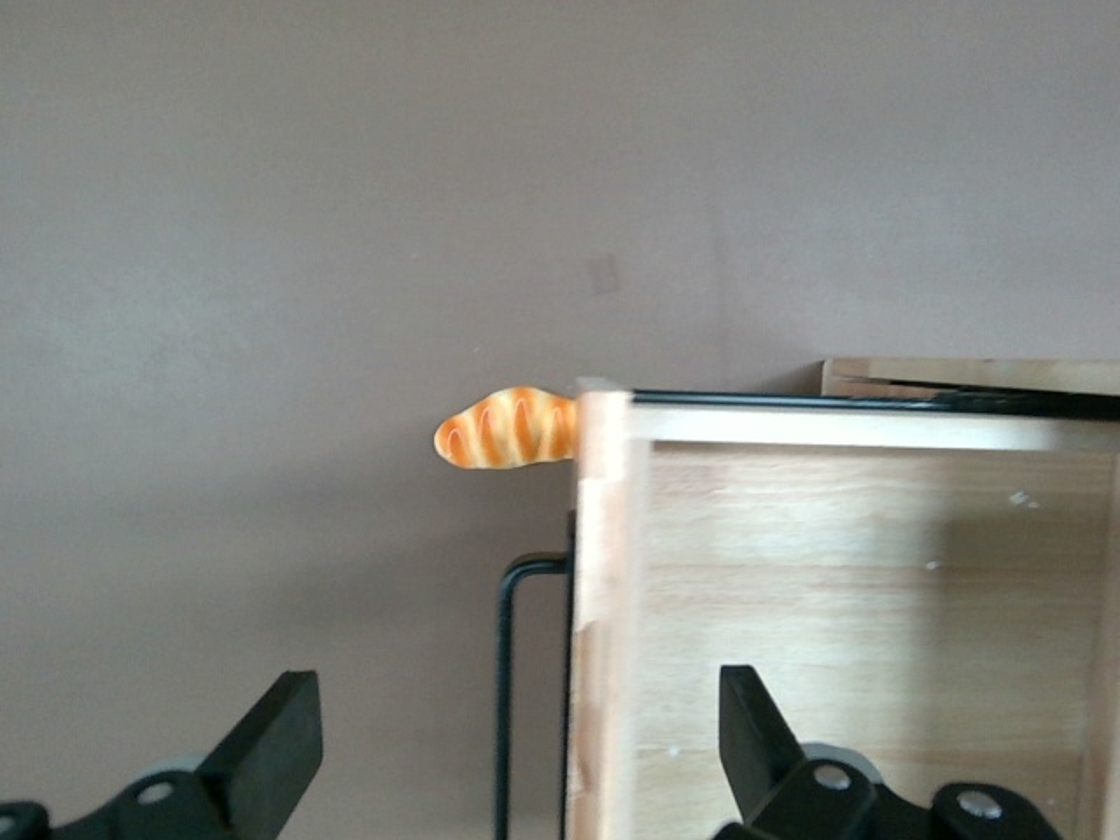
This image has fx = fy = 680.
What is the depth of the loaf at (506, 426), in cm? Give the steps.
Actual size ≈ 6.2 cm
Endpoints: (506, 389), (506, 468)
Size in the image = 468 - 389 = 79 px
Depth = focal length * actual size / size in the image = 680 * 6.2 / 79 = 53.4 cm
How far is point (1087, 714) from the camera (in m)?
0.371
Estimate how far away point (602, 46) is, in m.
0.529
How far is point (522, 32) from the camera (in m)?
0.527
